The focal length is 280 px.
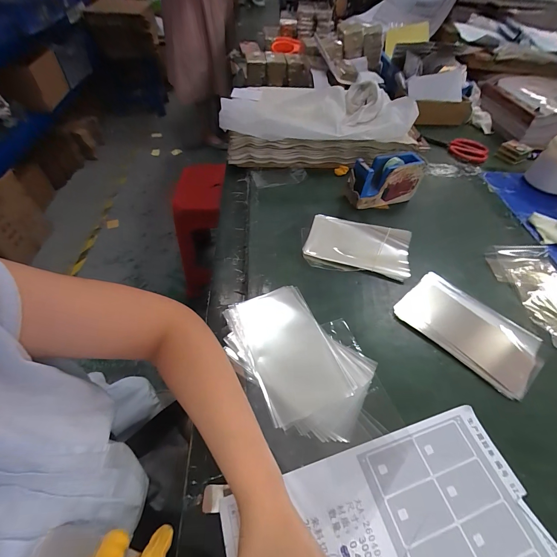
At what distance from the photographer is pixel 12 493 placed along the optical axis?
0.18m

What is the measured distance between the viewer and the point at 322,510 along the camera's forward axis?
0.872 feet

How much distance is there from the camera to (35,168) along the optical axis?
1388mm

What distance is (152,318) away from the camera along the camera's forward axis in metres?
0.30

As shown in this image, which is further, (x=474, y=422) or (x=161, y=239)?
(x=161, y=239)

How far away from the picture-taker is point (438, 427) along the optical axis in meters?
0.32

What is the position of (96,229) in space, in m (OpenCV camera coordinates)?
(-1.001, -0.269, 1.543)

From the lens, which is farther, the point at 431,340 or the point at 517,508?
the point at 431,340

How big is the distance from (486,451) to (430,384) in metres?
0.08

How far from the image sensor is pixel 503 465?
11.70 inches

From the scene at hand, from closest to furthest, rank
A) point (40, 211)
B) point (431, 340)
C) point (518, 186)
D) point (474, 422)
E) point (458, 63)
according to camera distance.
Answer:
point (474, 422) → point (431, 340) → point (518, 186) → point (458, 63) → point (40, 211)

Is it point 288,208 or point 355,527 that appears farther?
point 288,208

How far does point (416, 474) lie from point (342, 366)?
128 mm

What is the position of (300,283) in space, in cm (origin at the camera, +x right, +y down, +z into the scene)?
(3.4, 0.8, 42.5)

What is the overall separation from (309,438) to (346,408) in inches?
2.16

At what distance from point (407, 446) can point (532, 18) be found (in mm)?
1589

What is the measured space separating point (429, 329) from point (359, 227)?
0.21m

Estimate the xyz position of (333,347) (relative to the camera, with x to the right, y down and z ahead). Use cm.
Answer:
(7.3, 9.1, 37.0)

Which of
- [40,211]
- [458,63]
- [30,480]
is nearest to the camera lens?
[30,480]

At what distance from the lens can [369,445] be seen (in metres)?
0.30

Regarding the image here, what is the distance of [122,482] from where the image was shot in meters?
0.25

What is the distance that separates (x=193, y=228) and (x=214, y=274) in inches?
25.10

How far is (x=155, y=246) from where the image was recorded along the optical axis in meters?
1.56
